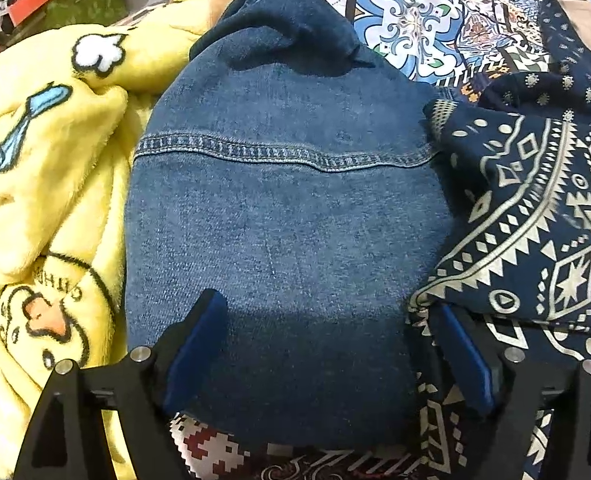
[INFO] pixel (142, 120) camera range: 0.17 m
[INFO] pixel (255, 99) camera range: 0.16 m
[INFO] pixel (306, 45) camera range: 0.16 m
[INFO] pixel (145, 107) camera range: 0.18 m
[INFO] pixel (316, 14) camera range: 0.15 m
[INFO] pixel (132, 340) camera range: 0.11 m
